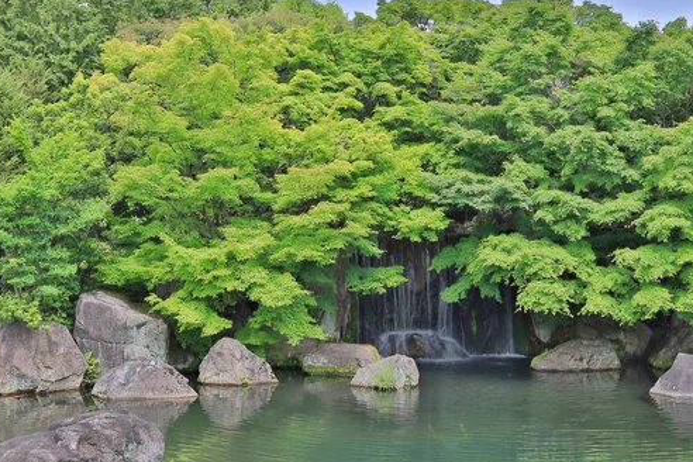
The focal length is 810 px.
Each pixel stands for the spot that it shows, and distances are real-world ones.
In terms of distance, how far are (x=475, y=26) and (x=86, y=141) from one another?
63.9 feet

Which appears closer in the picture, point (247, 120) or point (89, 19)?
point (247, 120)

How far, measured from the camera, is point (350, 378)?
23761 mm

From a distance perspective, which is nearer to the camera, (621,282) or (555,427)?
(555,427)

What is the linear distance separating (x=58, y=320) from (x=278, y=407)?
7.07 m

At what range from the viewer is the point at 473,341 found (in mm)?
29247

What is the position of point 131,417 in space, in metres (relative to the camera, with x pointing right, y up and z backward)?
(-3.44, -2.99, -13.02)

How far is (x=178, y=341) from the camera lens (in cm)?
2476

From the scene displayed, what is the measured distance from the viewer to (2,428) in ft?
53.3

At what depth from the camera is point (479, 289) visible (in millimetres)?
27820

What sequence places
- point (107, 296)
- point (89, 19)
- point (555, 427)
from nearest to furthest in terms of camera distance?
point (555, 427), point (107, 296), point (89, 19)

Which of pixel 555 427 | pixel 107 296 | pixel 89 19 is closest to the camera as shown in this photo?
pixel 555 427

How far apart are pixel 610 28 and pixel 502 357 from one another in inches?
782

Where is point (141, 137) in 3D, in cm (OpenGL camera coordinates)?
(-665, 304, -2645)

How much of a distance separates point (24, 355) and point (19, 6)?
1653 cm

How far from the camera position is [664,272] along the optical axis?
23.2 metres

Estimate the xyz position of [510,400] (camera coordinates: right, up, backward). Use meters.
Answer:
(4.04, -4.17, -19.83)

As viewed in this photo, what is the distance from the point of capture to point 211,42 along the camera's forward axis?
25.5 meters

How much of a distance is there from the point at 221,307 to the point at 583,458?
12931 millimetres

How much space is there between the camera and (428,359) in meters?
27.9

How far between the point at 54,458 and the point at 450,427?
8.16m

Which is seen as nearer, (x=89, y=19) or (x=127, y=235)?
(x=127, y=235)

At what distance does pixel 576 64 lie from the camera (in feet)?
96.5
